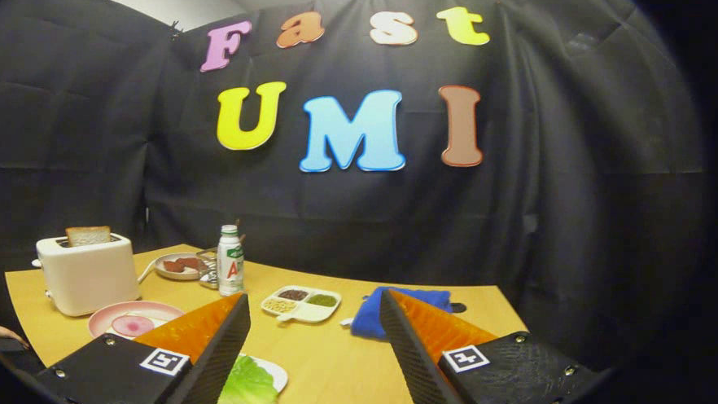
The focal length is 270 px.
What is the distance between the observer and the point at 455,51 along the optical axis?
1.804 ft

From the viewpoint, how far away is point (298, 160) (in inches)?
26.61

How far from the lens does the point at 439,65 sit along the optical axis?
564 millimetres

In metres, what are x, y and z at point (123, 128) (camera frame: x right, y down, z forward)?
(-0.955, -0.345, 0.735)

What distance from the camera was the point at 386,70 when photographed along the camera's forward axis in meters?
0.603

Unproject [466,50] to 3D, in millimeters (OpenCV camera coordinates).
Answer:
(296, -437, 542)

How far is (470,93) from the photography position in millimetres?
579

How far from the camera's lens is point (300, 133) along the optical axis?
671 millimetres

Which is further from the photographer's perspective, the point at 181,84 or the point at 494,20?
the point at 181,84

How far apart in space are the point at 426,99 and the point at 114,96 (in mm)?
1147

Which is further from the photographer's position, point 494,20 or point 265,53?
point 265,53

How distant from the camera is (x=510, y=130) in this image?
1.888 ft

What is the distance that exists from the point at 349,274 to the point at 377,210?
0.669 feet

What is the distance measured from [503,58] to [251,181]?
0.787 metres

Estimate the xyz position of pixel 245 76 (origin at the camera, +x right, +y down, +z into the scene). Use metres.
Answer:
(-0.334, -0.443, 0.675)

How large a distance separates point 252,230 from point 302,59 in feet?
1.902

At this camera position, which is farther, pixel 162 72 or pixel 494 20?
pixel 162 72

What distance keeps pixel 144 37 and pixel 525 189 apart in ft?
4.976

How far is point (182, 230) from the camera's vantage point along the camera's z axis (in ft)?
2.568

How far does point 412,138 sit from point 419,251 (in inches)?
12.09

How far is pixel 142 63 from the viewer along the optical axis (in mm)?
696
